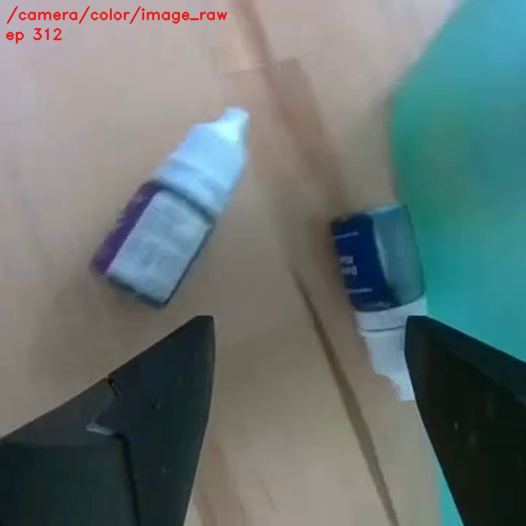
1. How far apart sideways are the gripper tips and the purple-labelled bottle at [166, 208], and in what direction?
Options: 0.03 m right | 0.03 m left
0.03 m left
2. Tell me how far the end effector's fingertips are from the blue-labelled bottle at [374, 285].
0.02 m
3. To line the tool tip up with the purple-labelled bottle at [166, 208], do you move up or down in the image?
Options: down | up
up
